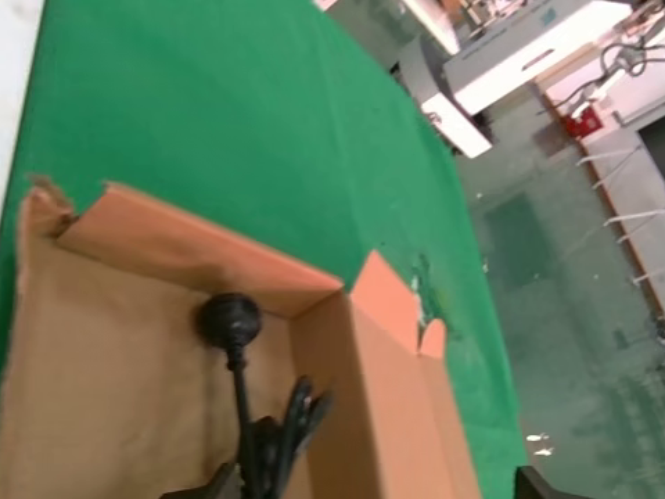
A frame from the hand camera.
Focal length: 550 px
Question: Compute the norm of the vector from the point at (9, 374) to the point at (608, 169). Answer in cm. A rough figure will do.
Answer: 775 cm.

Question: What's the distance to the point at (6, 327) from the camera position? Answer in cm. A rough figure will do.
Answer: 24 cm.

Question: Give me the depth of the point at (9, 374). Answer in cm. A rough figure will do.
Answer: 19 cm.

